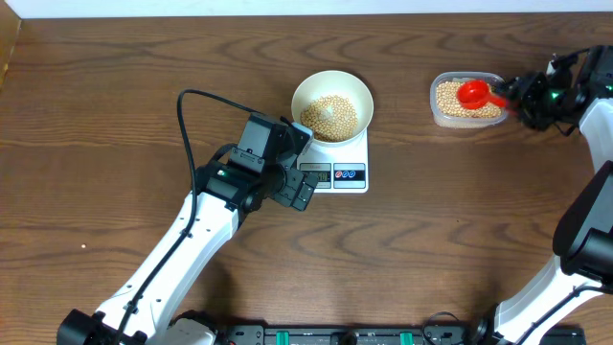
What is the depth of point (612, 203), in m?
0.477
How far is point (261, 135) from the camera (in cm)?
58.3
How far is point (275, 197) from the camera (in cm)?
71.7
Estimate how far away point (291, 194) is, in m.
0.707
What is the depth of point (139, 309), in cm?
42.6
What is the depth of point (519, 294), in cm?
64.8
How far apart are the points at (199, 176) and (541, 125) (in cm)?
63.9
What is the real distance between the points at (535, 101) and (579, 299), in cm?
37.3
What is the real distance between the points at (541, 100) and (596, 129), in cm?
18.6
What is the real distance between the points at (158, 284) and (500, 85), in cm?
73.4
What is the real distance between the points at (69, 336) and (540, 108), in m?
0.781
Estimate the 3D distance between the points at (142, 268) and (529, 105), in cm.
69.8
